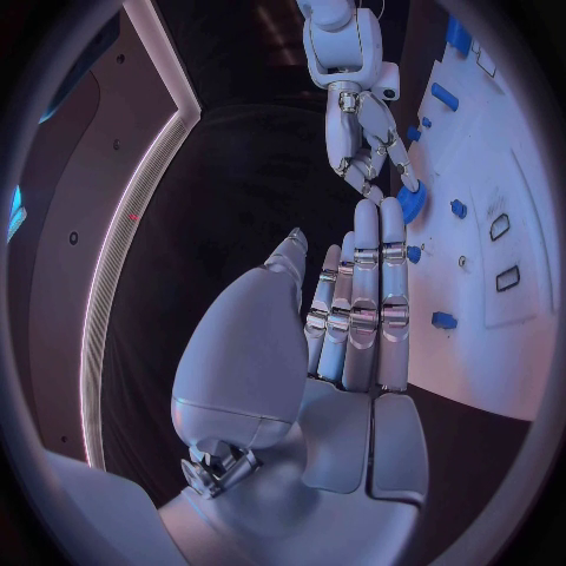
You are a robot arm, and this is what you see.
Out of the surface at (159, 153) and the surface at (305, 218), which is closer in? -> the surface at (305, 218)
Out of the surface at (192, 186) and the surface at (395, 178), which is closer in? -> the surface at (395, 178)
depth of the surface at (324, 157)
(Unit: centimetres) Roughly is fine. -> I'd say 71 centimeters.
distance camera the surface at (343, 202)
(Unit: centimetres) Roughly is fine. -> I'd estimate 65 centimeters.
